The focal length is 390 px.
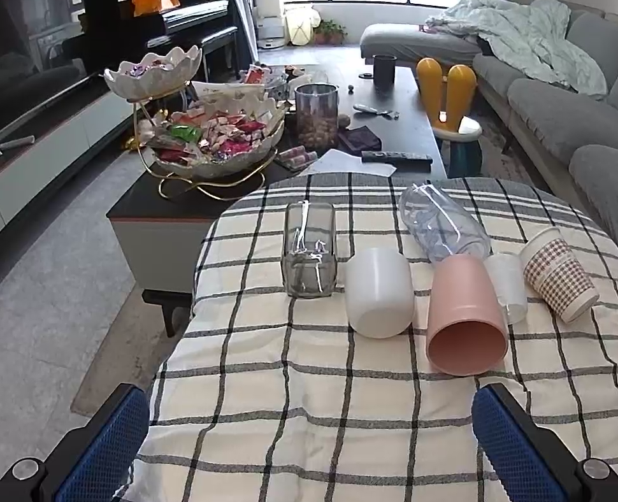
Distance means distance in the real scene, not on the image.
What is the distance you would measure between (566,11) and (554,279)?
2.696 meters

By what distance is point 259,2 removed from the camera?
3.992m

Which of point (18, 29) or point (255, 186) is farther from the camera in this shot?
point (18, 29)

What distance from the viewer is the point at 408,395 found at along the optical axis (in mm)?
319

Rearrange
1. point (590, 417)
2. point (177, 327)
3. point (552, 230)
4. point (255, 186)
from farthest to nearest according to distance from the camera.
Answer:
point (177, 327) → point (255, 186) → point (552, 230) → point (590, 417)

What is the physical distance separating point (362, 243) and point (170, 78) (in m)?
0.453

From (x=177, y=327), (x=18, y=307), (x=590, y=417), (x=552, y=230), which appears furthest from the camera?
(x=18, y=307)

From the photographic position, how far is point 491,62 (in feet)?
6.054

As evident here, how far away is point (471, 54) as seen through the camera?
2079 mm

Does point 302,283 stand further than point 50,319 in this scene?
No

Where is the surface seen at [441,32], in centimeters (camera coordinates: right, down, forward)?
(91.8, -155.3, 233.7)

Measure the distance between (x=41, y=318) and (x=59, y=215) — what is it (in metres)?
0.681

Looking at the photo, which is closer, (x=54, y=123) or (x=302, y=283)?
(x=302, y=283)

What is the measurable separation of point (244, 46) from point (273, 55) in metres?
0.828

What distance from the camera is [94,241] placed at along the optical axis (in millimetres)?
1375

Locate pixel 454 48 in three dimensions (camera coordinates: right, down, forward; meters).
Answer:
(0.910, -1.291, 2.120)

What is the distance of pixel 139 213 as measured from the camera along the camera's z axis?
736 millimetres

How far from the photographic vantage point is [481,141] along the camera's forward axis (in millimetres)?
1881

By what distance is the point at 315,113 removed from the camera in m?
0.866

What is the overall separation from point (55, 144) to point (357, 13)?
3921 millimetres

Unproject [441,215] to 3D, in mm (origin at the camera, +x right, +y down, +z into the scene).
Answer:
(149, -41, 423)

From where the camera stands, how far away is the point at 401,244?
480 millimetres

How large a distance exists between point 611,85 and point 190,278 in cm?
212.1
